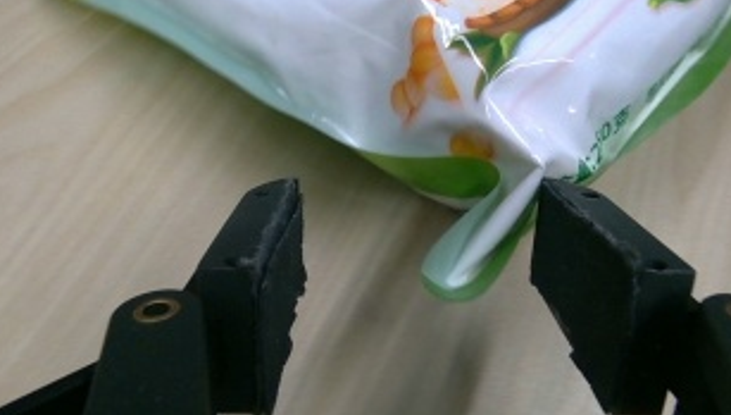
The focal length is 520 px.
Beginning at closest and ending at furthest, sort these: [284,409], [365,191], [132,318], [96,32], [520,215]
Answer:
1. [132,318]
2. [520,215]
3. [284,409]
4. [365,191]
5. [96,32]

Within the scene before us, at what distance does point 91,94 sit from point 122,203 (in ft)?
0.14

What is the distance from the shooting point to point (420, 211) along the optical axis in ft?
0.46

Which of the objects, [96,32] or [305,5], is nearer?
[305,5]

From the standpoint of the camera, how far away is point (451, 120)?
115mm

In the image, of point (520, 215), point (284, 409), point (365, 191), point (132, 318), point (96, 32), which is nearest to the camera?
point (132, 318)

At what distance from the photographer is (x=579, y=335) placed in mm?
83

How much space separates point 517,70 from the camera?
10.1 centimetres

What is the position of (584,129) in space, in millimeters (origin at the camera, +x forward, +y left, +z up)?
(98, -42, 15)

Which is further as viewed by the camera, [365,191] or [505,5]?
[365,191]

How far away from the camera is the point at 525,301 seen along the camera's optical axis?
5.05 inches

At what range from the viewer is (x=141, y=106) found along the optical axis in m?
0.15

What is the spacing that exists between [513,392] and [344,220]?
58 mm

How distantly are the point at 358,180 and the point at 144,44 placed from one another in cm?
8.6

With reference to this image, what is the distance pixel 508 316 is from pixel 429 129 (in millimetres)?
49

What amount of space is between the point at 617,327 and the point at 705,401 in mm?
13

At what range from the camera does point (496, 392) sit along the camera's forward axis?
0.389 ft

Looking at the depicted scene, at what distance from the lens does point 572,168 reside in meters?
0.10

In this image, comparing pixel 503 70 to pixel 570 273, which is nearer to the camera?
pixel 570 273

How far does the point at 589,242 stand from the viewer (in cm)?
7.9

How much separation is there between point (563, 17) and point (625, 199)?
56 mm

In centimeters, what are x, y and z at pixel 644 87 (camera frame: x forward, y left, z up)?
(10.5, -5.8, 2.5)

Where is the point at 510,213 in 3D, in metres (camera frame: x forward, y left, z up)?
(0.094, -0.027, -0.001)
